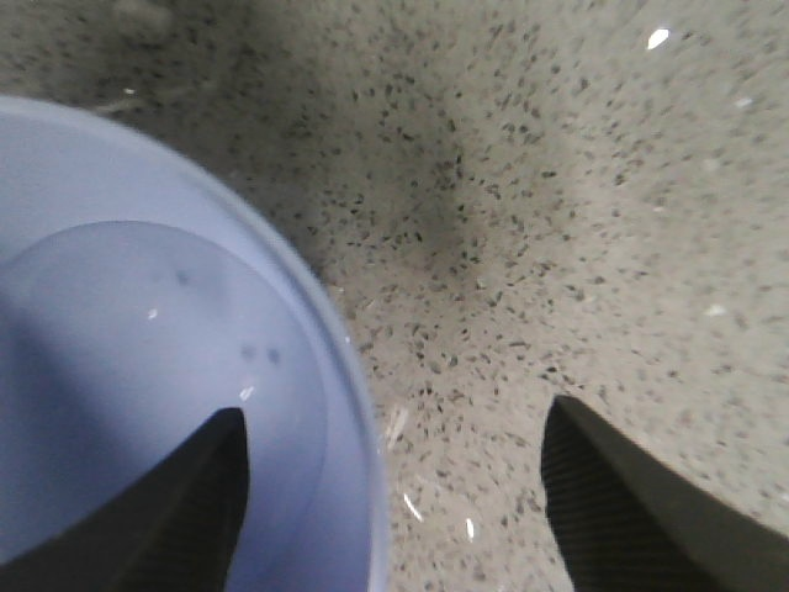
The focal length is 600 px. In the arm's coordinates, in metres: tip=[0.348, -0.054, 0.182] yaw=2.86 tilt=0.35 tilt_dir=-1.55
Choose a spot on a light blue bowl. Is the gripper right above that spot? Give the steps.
Light blue bowl: pixel (157, 307)
Spot straight below the gripper: (422, 387)
Offset right in the picture ≈ -0.071 m
Offset up in the picture ≈ 0.025 m
Picture right, in the arm's axes = (cos(yaw), sin(yaw)) = (cos(2.86), sin(2.86)) = (-0.961, 0.278)
Picture up, in the arm's axes = (-sin(yaw), cos(yaw)) = (-0.278, -0.961)
Move = offset right * picture right + offset up * picture up = -0.071 * (-0.961, 0.278) + 0.025 * (-0.278, -0.961) = (0.061, -0.044) m
New position = tip + move = (0.348, -0.054) + (0.061, -0.044) = (0.409, -0.098) m
Length of the move = sqrt(0.061^2 + (-0.044)^2) = 0.075 m
Lined up (within 0.02 m)? 0.075 >= 0.02, so no
